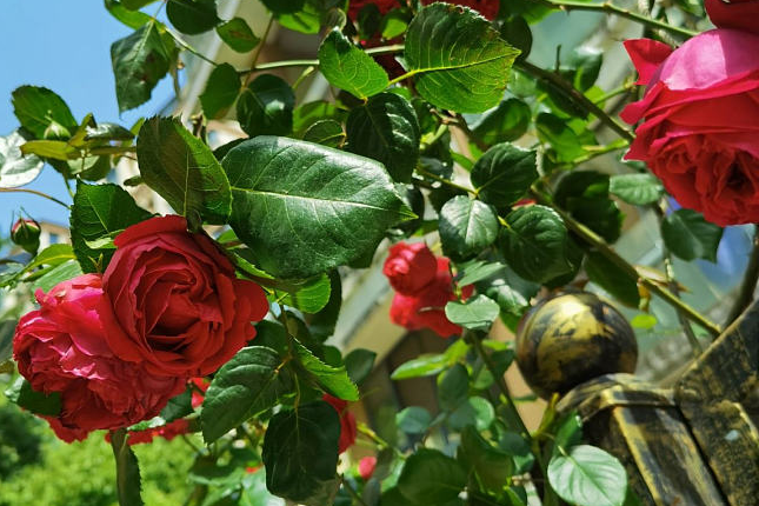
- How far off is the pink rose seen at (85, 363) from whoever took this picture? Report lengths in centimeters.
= 47.4
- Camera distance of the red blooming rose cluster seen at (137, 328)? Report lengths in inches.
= 17.6
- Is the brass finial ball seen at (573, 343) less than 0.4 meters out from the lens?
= No
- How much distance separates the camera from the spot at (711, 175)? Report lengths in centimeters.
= 48.3
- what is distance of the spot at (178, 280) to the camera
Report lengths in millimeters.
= 446
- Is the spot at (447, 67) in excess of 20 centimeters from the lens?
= Yes
